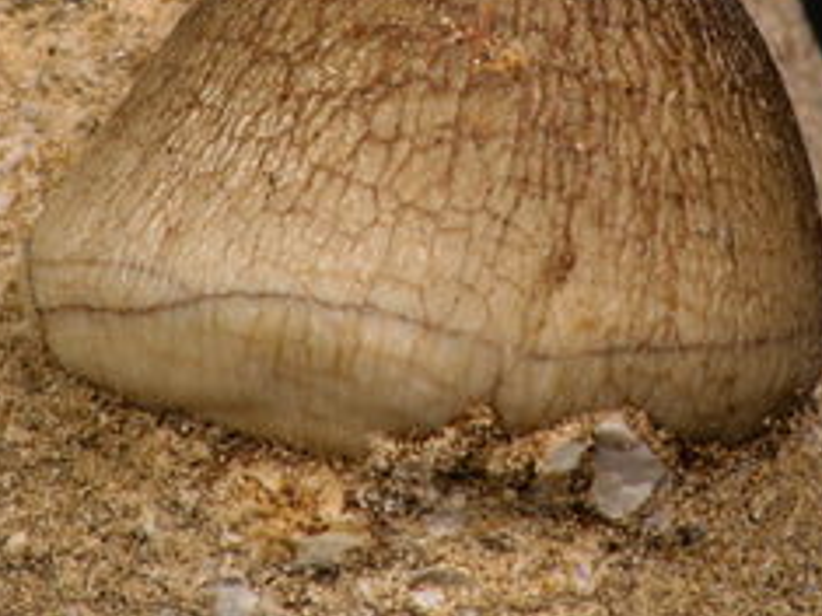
The distance separating the brown tooth crown near (456, 162) and pixel (484, 390) is roughly 0.2 inches.
The distance from the camera to the brown tooth crown near (456, 162) is 2.4 inches.
Measured from the camera, pixel (71, 512) is 2.6 inches away.
The camera sees pixel (484, 390) at a depth of 2.4 inches.
The camera is separated from pixel (383, 145) by 2.4 inches.
Pixel (383, 145) lies at a distance from pixel (750, 295) of about 0.4 inches.
From the look of it, pixel (750, 295) is 2.5 inches from the camera.
